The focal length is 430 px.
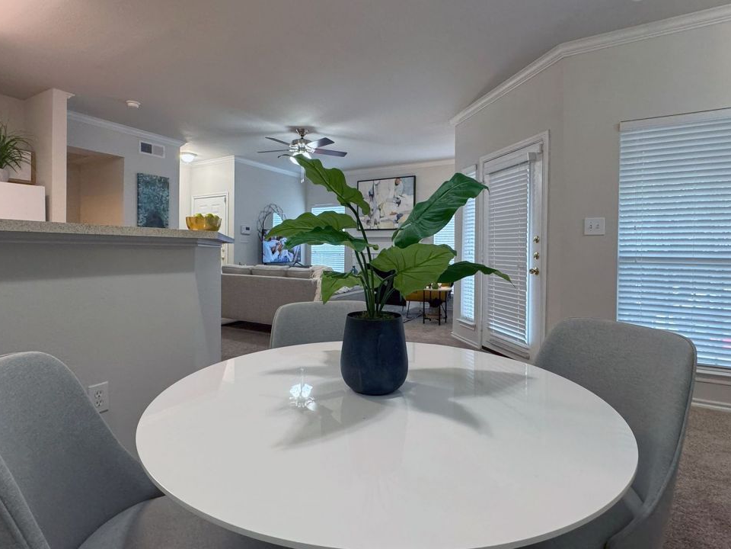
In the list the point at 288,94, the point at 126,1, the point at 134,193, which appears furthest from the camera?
the point at 134,193

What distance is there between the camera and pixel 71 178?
617cm

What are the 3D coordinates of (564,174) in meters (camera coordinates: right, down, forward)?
(1.44, -0.73, 3.14)

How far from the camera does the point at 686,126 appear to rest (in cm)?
279

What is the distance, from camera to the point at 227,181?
702cm

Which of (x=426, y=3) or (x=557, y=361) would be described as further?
(x=426, y=3)

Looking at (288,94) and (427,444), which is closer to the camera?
(427,444)

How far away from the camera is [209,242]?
195cm

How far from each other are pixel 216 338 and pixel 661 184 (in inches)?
115

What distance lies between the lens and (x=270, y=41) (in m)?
3.19

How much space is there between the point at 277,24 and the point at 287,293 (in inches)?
101

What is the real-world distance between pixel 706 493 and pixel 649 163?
79.9 inches

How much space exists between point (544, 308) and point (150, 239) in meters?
2.81

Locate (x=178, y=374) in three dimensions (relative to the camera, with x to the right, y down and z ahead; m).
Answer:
(-0.81, 0.43, 1.82)

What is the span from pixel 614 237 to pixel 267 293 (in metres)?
3.36

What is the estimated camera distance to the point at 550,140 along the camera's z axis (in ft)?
10.6

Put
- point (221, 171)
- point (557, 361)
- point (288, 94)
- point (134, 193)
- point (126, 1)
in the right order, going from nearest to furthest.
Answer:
point (557, 361)
point (126, 1)
point (288, 94)
point (134, 193)
point (221, 171)

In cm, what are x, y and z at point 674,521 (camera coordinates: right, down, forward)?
(113, 90, 159)

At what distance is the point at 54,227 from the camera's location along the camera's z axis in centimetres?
130

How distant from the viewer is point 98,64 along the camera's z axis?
3588 millimetres

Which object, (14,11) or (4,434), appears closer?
(4,434)

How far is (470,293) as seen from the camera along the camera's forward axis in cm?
466

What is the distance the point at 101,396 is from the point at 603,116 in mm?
3346
